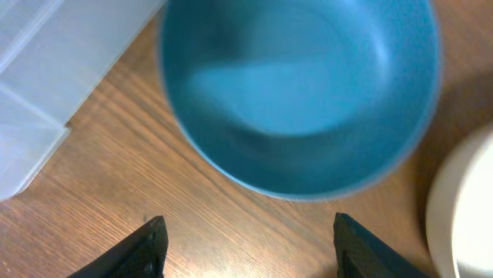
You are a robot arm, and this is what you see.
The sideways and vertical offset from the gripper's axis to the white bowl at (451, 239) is 6.1 in to the right and 3.0 in down.
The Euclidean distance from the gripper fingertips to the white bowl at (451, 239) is 7.3 in.
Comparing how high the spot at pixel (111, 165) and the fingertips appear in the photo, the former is higher.
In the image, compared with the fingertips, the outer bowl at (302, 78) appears higher.
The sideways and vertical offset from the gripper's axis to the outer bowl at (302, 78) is 2.0 in to the right and 1.1 in up.
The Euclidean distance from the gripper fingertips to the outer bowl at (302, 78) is 6.4 in.
